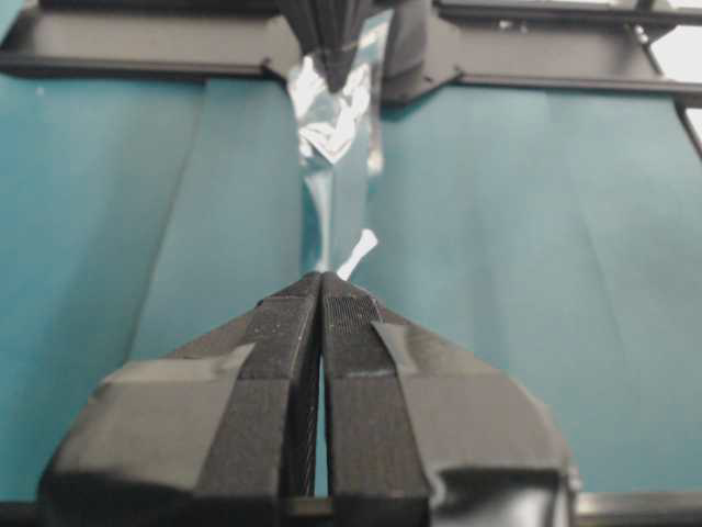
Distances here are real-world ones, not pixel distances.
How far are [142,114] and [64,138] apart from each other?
78 millimetres

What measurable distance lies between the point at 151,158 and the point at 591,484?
1.483 feet

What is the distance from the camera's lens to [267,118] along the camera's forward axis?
0.674 metres

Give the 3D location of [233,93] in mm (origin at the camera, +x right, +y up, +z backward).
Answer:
(-106, 167, -704)

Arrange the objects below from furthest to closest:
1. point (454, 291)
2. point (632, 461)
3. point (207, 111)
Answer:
1. point (207, 111)
2. point (454, 291)
3. point (632, 461)

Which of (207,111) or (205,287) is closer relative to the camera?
(205,287)

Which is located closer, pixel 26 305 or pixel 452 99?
pixel 26 305

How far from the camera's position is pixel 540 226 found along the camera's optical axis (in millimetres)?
570

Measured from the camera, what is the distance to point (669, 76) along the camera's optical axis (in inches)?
29.76

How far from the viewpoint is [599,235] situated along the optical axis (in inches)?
22.23

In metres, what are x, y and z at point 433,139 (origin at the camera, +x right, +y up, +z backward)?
(0.090, 0.112, -0.656)

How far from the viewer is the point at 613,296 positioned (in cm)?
51.7

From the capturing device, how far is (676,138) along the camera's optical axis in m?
0.668

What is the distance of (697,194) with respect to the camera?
607 millimetres

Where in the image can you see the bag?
(335, 110)

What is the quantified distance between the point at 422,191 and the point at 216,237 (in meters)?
0.180

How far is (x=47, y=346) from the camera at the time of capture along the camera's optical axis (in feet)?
1.577

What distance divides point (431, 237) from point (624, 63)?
15.12 inches
